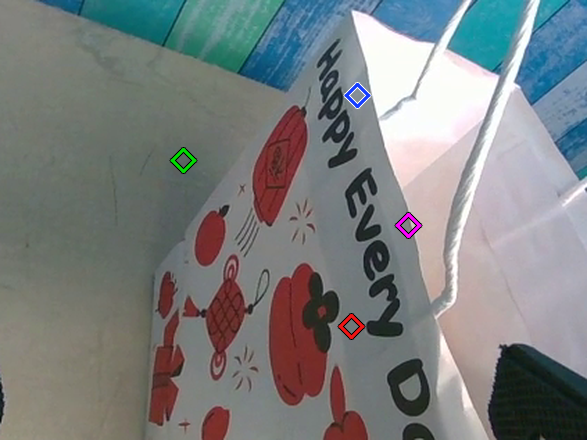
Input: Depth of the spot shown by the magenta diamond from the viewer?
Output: 179 millimetres
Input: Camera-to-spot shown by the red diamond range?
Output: 195 millimetres
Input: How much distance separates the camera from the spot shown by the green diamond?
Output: 499 millimetres
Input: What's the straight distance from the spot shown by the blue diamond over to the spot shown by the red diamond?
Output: 89 millimetres
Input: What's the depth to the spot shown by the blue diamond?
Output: 216 millimetres
